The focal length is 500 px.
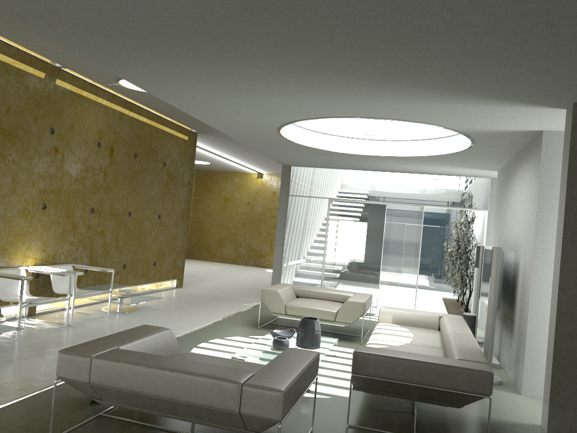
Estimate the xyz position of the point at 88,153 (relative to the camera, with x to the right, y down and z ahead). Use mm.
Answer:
(-2941, -933, 7356)

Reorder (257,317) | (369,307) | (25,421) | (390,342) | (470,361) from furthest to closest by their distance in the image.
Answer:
(257,317), (369,307), (390,342), (470,361), (25,421)

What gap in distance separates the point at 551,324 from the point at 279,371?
8.21ft

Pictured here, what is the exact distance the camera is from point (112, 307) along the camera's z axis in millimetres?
7620

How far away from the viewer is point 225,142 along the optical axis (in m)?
11.6

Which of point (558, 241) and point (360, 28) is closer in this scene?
point (360, 28)

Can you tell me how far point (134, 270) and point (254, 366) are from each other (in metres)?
5.68

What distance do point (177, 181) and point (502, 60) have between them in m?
7.67

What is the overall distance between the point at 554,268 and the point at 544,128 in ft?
5.17

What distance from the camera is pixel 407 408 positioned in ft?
14.2

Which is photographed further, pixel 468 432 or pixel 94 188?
pixel 94 188

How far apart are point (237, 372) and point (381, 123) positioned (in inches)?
180

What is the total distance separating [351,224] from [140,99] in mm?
4368

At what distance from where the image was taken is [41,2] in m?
3.07

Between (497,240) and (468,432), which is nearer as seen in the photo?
(468,432)

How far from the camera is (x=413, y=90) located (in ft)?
13.7

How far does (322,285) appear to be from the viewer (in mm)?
9607

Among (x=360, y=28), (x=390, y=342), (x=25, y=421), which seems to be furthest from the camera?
(x=390, y=342)

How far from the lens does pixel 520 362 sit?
521 cm

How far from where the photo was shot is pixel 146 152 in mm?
8852

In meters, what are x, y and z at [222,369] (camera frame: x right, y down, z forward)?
(-0.40, 0.92, 2.99)

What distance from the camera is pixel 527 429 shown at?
4090 millimetres

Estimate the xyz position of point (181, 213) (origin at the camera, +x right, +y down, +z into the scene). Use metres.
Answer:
(-2.21, -0.06, 10.34)
